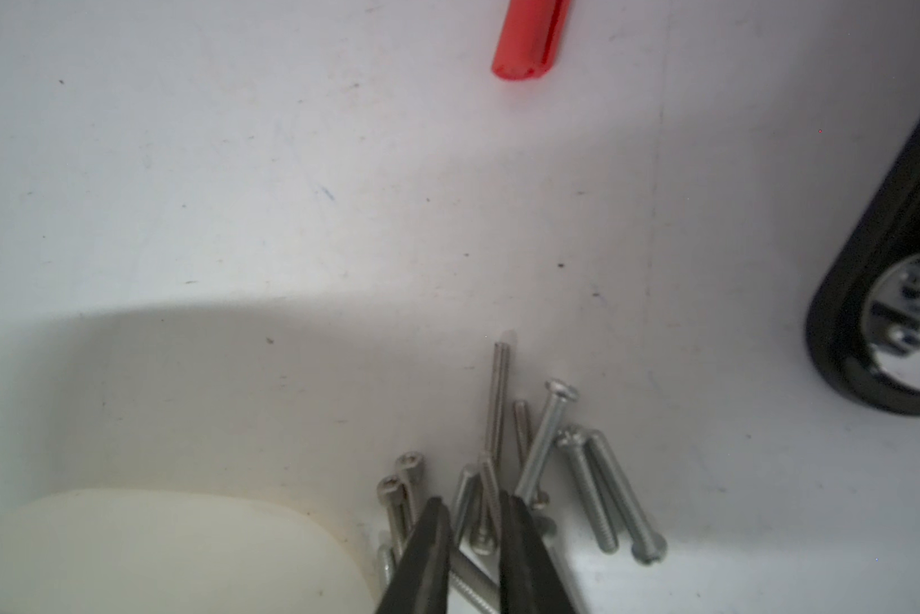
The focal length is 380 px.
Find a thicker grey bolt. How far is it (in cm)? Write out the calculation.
Location: (571, 441)
Edge pixels: (566, 426), (617, 548)
Size in the image = sqrt((617 - 566)^2 + (548 - 426)^2) = 132 px
Real size ≈ 3.5 cm
Distance from the camera = focal length * real size / size in the image = 380 * 3.5 / 132 = 10.1 cm
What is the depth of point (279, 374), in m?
0.122
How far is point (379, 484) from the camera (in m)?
0.116
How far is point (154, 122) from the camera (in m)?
0.126
